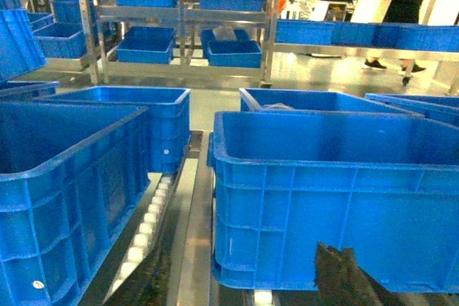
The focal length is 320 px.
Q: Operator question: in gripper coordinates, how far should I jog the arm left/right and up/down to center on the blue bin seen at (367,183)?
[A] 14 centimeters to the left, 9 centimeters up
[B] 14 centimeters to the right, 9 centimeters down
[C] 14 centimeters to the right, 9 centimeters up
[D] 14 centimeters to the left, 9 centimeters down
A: B
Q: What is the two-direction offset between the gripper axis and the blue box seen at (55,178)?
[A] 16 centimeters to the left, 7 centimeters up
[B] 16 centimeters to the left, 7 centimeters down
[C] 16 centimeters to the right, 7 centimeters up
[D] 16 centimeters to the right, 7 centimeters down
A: B
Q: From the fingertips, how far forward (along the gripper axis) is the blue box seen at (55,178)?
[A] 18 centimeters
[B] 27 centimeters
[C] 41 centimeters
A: A
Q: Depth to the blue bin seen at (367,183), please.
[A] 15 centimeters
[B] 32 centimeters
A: B
